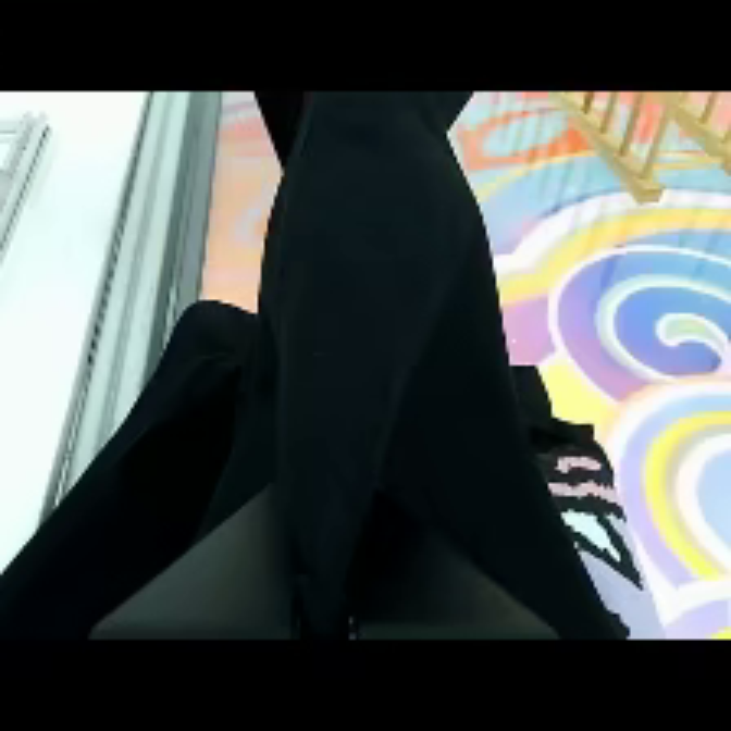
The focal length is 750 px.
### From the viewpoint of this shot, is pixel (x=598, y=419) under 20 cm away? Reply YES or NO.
NO

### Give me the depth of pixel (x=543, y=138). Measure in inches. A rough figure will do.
about 28 in

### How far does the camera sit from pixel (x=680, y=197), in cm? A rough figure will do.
about 64 cm

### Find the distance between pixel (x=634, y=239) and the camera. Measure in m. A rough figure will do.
about 0.60 m

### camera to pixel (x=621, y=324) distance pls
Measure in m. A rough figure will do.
about 0.54 m

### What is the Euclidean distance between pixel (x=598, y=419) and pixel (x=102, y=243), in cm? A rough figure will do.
about 40 cm

